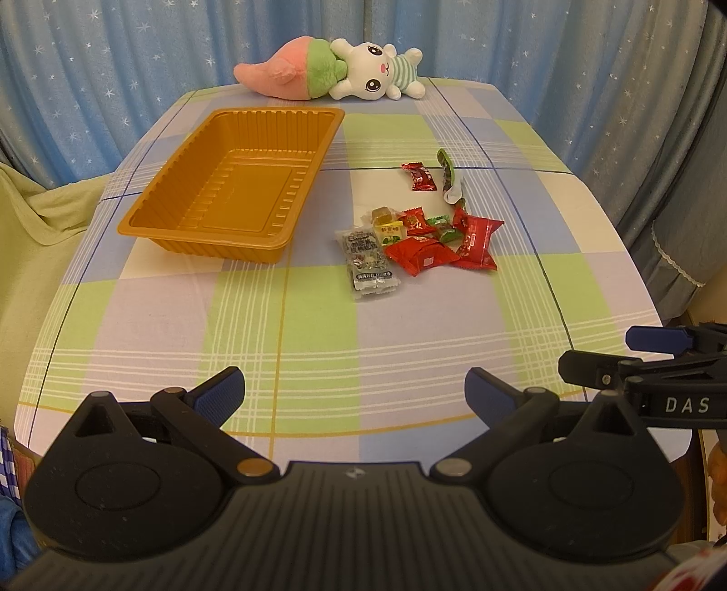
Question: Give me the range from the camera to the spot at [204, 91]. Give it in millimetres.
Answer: 687mm

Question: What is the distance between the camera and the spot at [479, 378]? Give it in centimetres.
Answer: 11.9cm

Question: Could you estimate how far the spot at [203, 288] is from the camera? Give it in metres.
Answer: 0.341m

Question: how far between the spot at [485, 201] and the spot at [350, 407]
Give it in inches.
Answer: 12.6in

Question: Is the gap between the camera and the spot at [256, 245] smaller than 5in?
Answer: no

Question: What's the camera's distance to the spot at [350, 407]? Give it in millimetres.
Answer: 271mm

